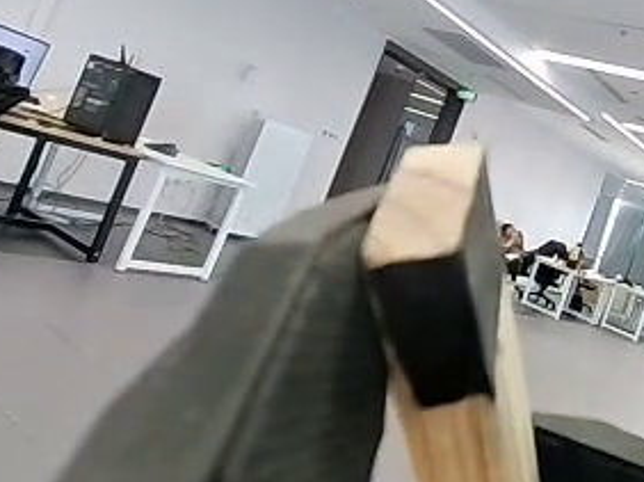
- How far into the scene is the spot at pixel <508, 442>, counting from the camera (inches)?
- 3.9 in
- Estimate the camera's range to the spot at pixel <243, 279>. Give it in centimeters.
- 7.6 cm
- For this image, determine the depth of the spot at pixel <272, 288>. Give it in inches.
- 2.9 in
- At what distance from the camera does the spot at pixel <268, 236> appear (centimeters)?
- 8.1 cm
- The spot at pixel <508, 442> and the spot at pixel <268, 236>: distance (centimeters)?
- 4.7 cm
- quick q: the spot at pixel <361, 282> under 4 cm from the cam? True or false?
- false
